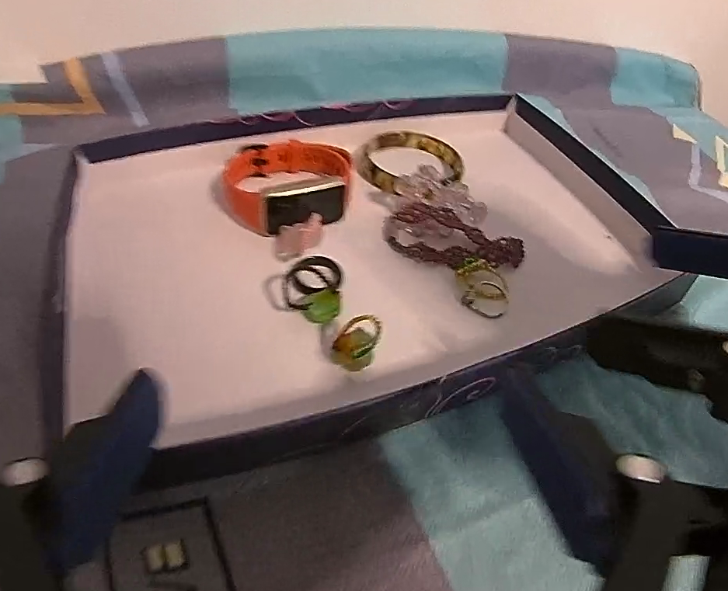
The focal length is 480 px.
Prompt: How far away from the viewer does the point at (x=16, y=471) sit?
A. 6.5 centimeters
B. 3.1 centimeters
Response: A

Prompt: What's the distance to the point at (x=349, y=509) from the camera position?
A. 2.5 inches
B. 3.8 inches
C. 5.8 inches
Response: C

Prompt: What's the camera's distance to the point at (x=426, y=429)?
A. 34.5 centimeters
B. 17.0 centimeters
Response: B

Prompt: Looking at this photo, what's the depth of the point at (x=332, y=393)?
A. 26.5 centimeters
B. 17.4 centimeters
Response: B

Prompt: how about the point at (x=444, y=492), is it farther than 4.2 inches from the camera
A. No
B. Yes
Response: B

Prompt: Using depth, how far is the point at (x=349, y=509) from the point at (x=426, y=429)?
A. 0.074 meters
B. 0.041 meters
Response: B

